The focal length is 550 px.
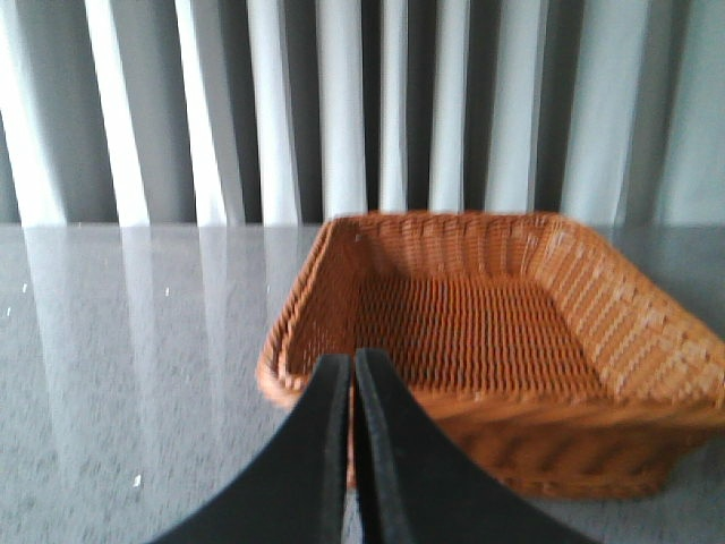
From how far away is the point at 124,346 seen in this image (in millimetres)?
448

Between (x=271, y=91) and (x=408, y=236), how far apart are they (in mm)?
313

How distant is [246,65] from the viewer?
0.753 meters

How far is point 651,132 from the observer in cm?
74.5

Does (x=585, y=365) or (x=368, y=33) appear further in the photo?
(x=368, y=33)

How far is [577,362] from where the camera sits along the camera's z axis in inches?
15.48

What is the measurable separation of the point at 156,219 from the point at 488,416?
2.135 feet

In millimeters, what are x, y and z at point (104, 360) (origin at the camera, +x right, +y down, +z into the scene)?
(-196, 86, 424)

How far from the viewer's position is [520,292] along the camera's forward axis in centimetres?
50.6

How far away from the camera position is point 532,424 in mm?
247

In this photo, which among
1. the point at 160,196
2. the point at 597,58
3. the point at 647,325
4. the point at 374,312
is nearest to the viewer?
the point at 647,325

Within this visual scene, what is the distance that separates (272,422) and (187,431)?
51mm

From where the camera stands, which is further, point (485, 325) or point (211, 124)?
point (211, 124)

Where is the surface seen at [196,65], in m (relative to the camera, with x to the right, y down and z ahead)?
(-0.211, -0.230, 0.709)

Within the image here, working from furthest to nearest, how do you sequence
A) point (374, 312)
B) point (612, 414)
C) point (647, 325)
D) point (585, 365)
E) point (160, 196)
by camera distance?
point (160, 196) > point (374, 312) > point (585, 365) > point (647, 325) > point (612, 414)

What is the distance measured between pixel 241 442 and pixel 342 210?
489mm

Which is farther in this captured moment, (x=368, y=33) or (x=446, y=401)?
(x=368, y=33)

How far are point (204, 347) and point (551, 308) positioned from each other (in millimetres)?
288

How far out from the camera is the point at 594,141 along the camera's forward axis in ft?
2.413

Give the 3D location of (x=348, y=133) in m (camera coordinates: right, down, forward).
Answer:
(-0.020, -0.153, 0.749)

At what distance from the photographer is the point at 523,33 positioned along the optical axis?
0.689m

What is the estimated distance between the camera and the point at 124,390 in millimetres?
385

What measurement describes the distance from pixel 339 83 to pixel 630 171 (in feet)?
1.323
